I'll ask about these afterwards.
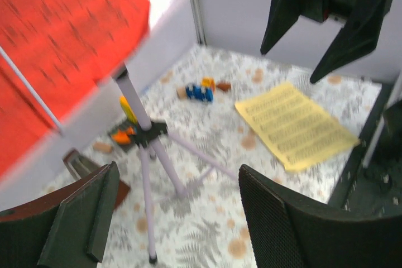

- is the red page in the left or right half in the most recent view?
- left
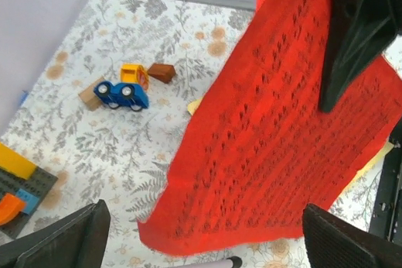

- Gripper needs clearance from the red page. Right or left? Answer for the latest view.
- left
